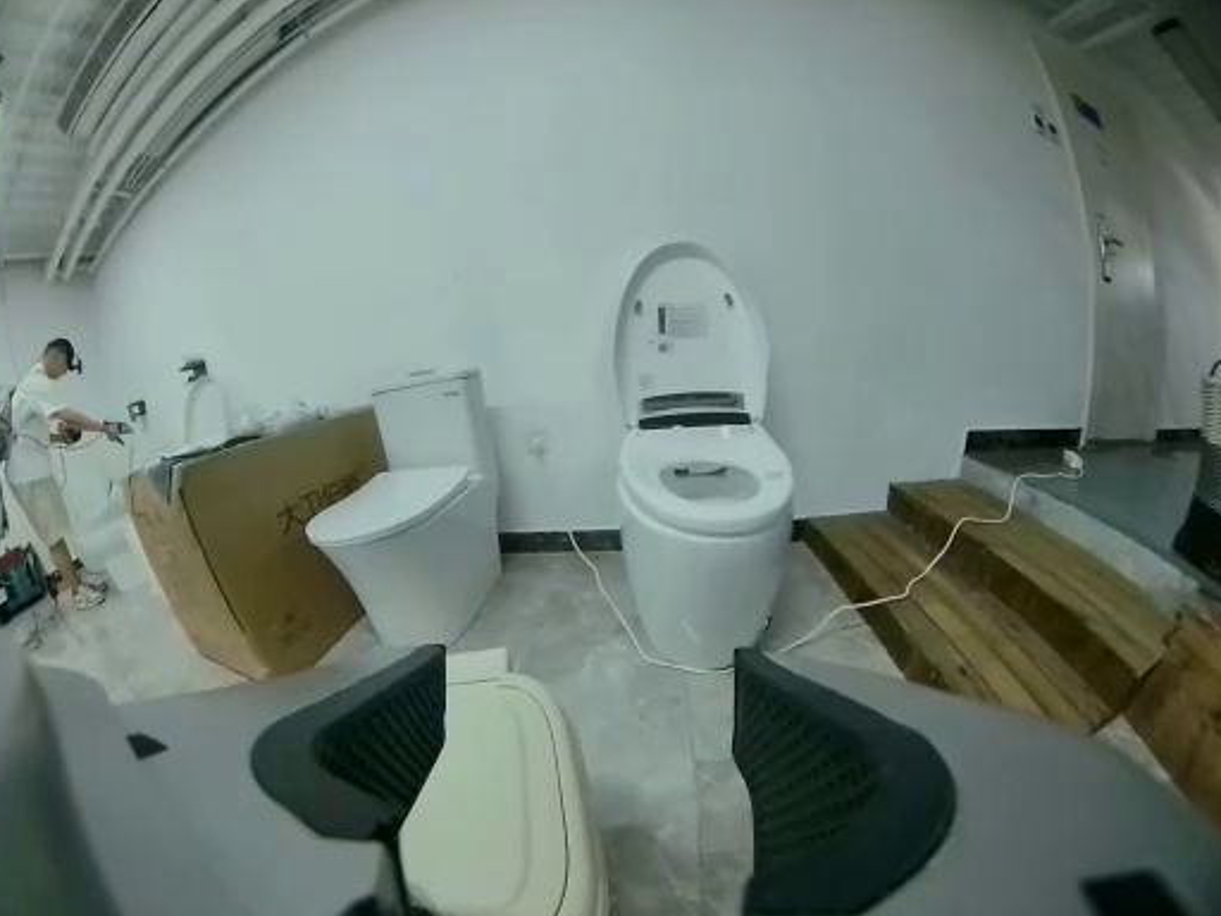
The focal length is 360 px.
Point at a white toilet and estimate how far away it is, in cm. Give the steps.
Pixel: (707, 487)
Endpoints: (620, 458), (782, 452)
Span in the image = √((782 − 620)² + (458 − 452)²) = 162 px
Physical span ≈ 37.6 cm
Distance = focal length × physical span / span in the image = 360 × 37.6 / 162 = 83.6 cm
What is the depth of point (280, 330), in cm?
122.7
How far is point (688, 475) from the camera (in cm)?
90.8
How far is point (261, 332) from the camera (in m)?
1.24
